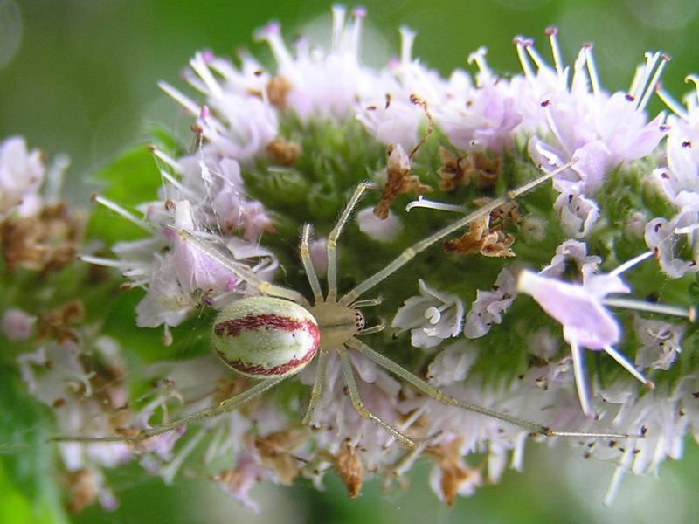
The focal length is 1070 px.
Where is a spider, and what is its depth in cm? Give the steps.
Pixel: (318, 332)
Edges: (56, 437), (571, 162)
Span in pixels = sqrt((571 - 56)^2 + (437 - 162)^2) = 584 px
Actual span: about 2.6 cm
Distance = focal length * actual span / span in pixels = 1070 * 2.6 / 584 = 4.8 cm
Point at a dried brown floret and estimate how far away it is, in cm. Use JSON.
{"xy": [402, 168], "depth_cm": 4.7}
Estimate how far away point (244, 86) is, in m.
0.054
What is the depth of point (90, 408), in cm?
5.5
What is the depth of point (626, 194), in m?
0.047
